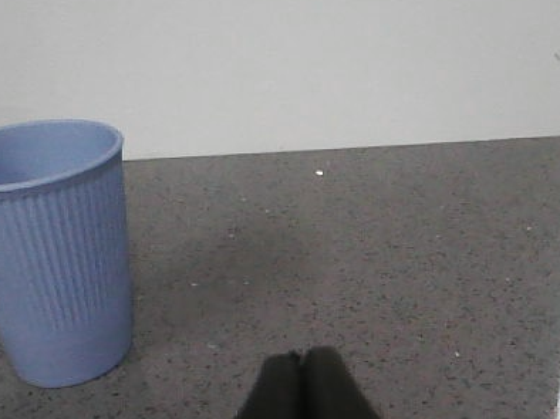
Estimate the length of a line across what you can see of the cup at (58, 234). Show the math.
Physical size ≈ 12.3 cm
Opposite edges: (7, 127), (119, 360)
Size in the image = √((119 − 7)² + (360 − 127)²) = 259 px
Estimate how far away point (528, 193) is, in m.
0.480
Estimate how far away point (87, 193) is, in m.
0.281
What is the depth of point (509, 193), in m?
0.482
